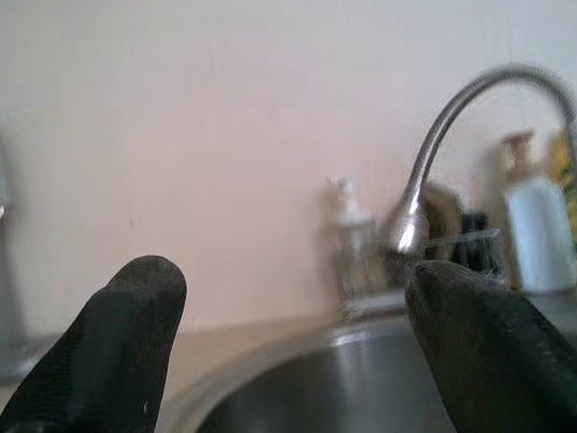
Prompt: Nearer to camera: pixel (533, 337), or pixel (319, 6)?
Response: pixel (533, 337)

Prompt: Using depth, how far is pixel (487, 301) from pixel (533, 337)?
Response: 11 millimeters

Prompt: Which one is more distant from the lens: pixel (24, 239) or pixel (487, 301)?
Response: pixel (24, 239)

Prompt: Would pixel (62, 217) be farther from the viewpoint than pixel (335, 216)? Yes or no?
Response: yes

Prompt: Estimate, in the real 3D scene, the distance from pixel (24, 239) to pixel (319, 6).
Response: 634 millimeters

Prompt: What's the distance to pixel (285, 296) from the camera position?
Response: 655 millimeters

